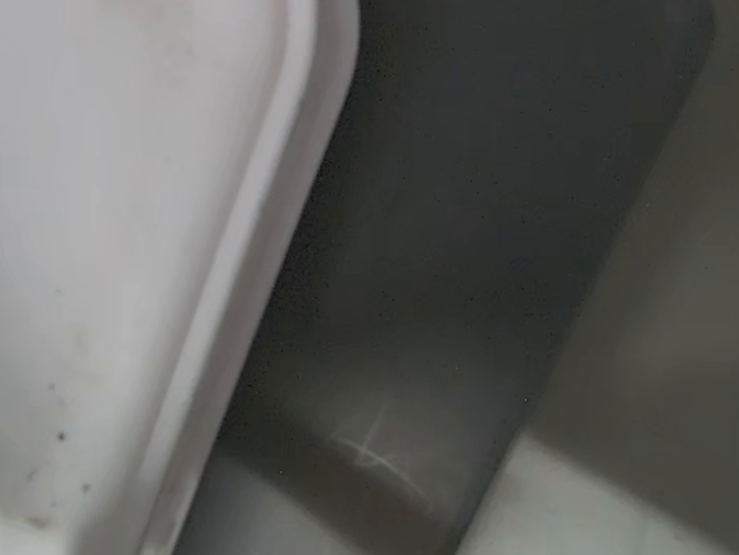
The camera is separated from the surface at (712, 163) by 10.9 centimeters.
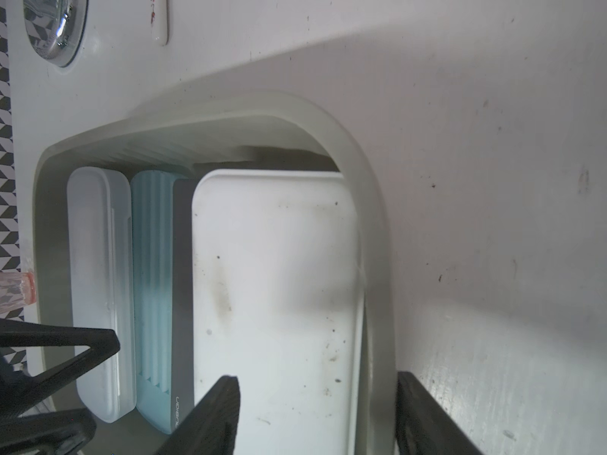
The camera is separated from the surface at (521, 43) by 11.4 centimeters.
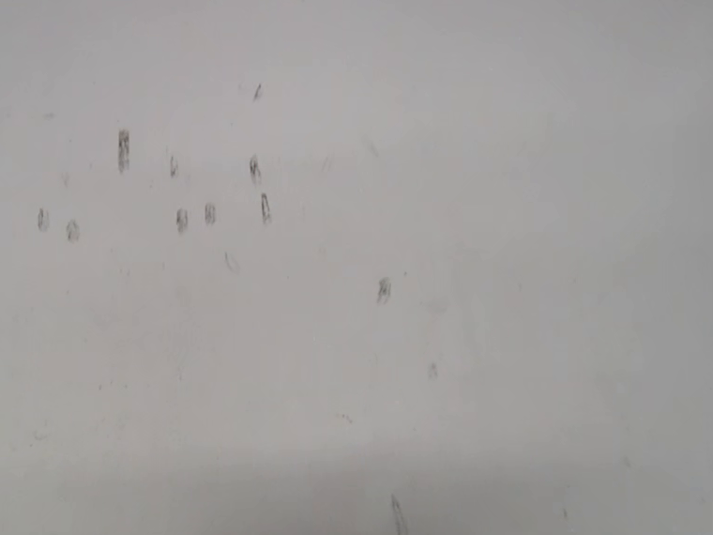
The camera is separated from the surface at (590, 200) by 26.1 centimeters.
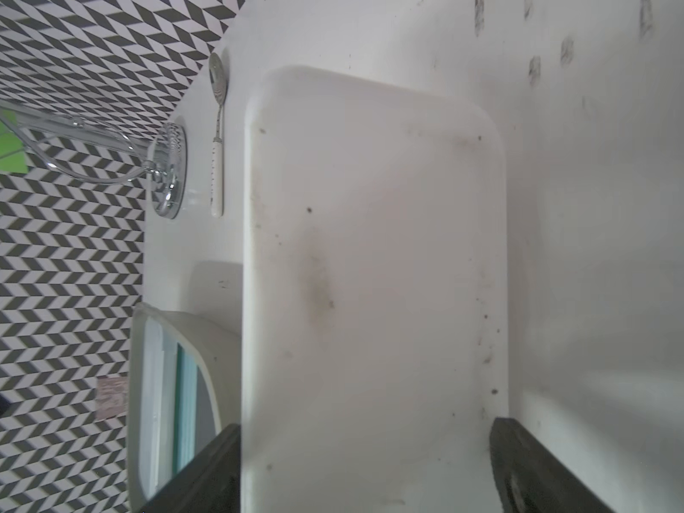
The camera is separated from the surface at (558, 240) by 10.1 centimeters.
